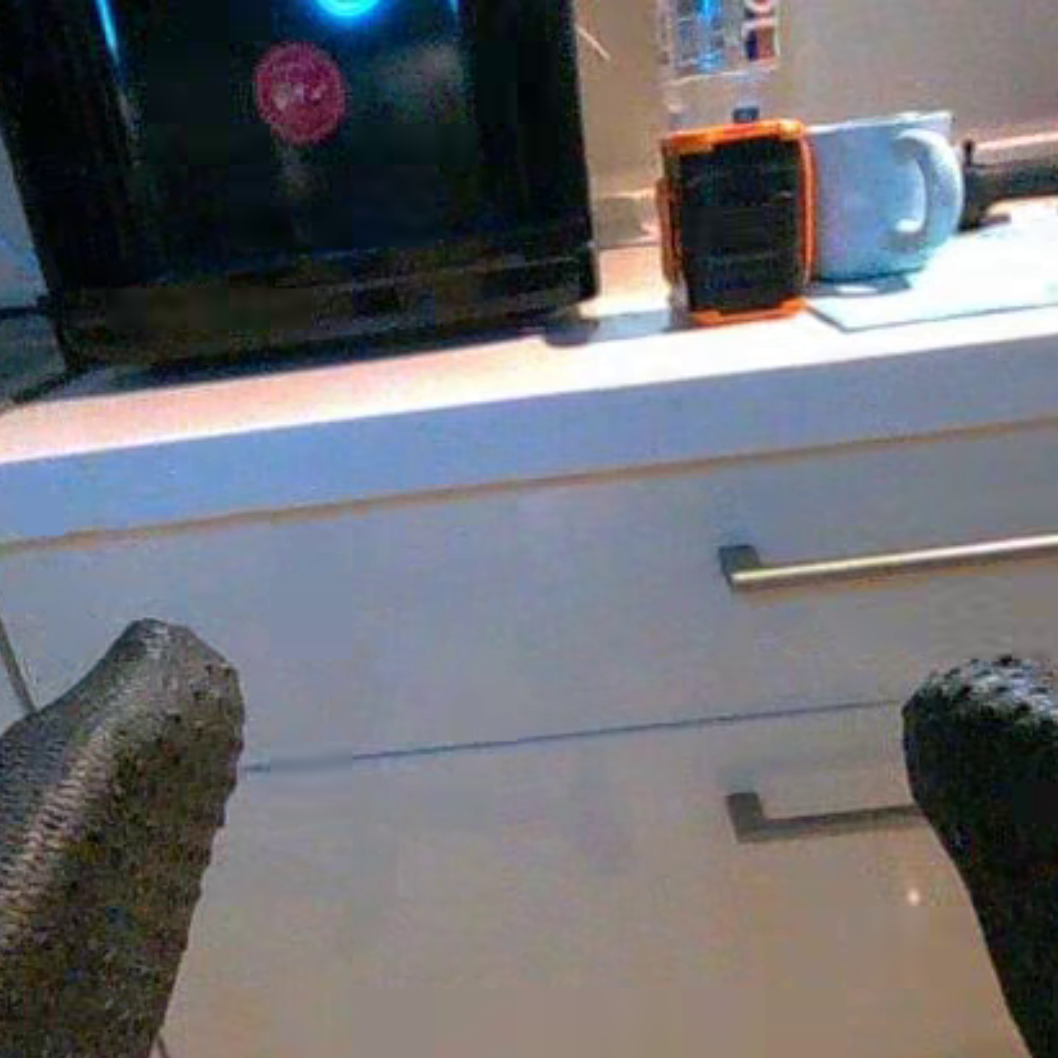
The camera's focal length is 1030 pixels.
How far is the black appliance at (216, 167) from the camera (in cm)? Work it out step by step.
Real size ≈ 28.0 cm
Opposite edges: (19, 184), (580, 137)
Size in pixels = √((580 - 19)² + (184 - 137)²) = 563 px
Distance from the camera = focal length × real size / size in pixels = 1030 × 28.0 / 563 = 51.2 cm
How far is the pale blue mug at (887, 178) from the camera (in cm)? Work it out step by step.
Real size ≈ 7.1 cm
Opposite edges: (886, 118), (889, 275)
Size in pixels = √((889 - 886)² + (275 - 118)²) = 157 px
Distance from the camera = focal length × real size / size in pixels = 1030 × 7.1 / 157 = 46.6 cm
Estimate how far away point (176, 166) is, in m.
0.535
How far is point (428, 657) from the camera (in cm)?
42.5
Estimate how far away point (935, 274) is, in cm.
48.8
